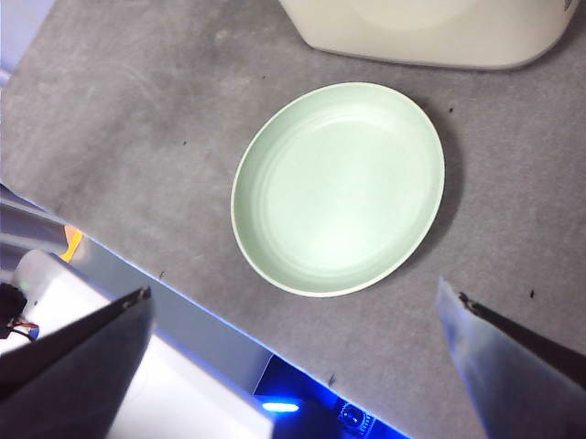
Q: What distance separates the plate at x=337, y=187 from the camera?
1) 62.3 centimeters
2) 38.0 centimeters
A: 2
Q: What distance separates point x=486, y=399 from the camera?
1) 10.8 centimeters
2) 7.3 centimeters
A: 1
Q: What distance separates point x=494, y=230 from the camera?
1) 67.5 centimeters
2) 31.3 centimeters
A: 2
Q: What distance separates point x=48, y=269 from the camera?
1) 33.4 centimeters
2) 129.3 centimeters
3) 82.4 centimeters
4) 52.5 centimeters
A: 4
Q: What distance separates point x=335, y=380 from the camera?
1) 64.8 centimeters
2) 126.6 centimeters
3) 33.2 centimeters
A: 3
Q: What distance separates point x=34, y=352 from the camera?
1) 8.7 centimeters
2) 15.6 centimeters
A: 1
